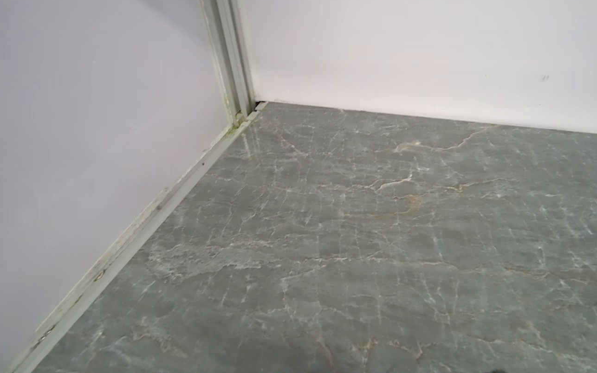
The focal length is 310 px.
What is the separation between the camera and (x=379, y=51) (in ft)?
1.339

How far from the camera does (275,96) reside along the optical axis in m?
0.491

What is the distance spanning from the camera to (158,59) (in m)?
0.352

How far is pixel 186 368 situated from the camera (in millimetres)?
196

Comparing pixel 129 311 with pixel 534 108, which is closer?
pixel 129 311

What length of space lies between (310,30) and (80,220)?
331mm

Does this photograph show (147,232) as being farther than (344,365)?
Yes

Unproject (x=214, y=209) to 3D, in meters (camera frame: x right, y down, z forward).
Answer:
(-0.080, 0.022, 0.309)

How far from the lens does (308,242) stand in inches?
10.34

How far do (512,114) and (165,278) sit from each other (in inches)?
16.44

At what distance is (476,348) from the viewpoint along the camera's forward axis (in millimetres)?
181

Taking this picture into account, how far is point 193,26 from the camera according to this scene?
0.401m

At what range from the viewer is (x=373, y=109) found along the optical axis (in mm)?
431

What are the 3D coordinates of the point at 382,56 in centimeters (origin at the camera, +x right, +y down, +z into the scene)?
(10.9, -15.4, 40.9)

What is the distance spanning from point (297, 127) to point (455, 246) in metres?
0.240

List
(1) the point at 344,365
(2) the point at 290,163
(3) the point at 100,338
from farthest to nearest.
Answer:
(2) the point at 290,163, (3) the point at 100,338, (1) the point at 344,365

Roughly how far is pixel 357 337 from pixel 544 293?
0.136m

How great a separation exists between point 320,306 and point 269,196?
0.417 feet

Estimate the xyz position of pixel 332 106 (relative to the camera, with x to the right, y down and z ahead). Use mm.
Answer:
(51, -105, 454)

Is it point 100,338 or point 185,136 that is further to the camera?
point 185,136

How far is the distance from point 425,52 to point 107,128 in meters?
0.354

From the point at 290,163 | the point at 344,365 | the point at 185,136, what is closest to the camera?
the point at 344,365

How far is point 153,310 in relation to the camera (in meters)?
0.231
